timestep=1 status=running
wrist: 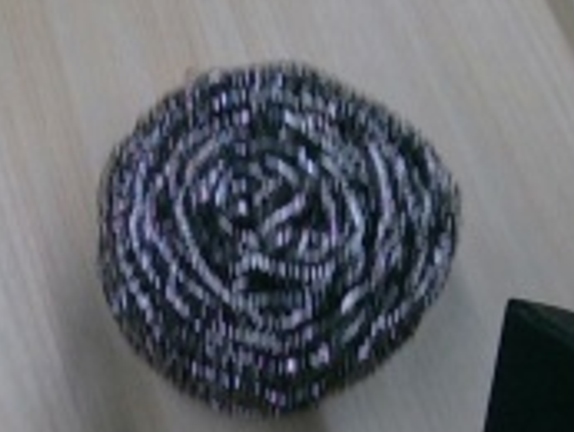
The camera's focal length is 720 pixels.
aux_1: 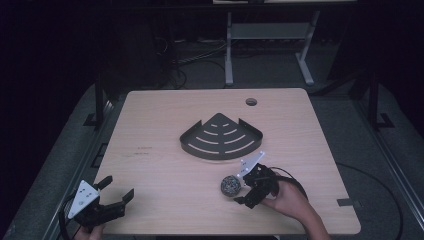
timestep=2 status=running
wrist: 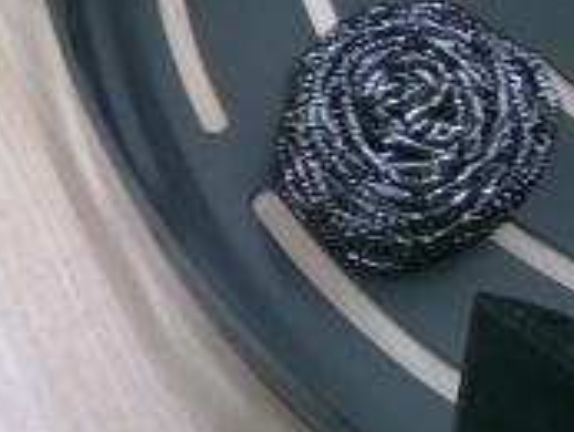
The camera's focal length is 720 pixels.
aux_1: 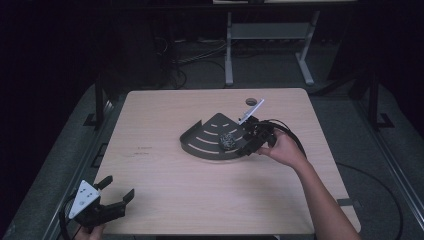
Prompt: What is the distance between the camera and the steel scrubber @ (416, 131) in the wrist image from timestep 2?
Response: 16.1 centimetres

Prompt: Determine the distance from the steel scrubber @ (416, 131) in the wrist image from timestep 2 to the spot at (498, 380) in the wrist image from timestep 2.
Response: 7.7 centimetres

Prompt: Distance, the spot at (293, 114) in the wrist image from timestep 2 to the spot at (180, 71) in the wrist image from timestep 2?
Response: 5.3 centimetres

